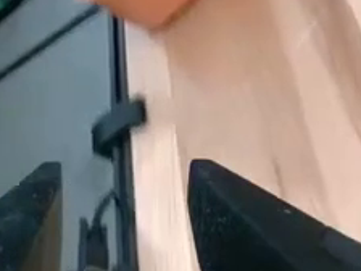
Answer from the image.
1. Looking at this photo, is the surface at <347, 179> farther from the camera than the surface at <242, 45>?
No
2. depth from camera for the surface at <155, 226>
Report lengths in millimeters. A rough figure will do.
~377 mm
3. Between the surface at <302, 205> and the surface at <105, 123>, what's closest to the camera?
The surface at <302, 205>
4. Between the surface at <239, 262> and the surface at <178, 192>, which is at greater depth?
The surface at <178, 192>
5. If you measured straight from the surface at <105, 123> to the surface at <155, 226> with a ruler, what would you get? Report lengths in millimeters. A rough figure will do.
~111 mm
